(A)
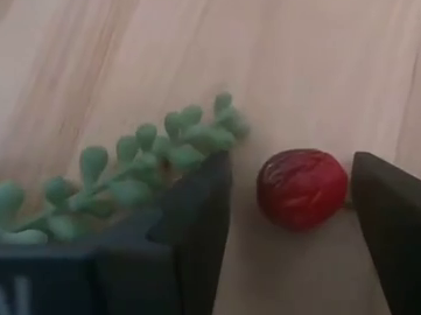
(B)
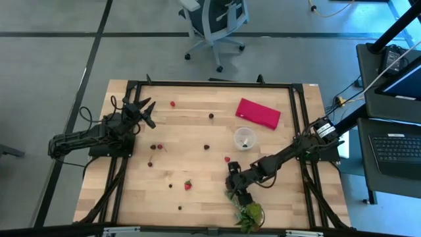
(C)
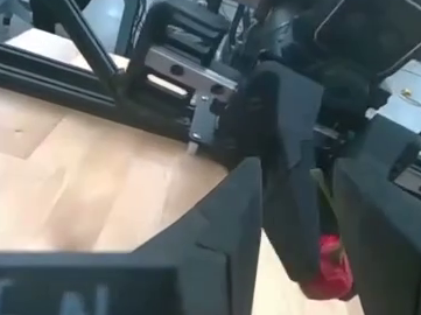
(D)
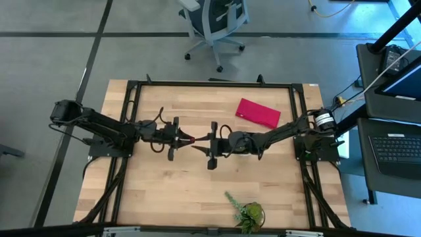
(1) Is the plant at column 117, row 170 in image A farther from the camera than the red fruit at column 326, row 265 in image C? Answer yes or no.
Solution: No.
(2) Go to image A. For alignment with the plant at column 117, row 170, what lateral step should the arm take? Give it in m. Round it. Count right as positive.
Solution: -0.05
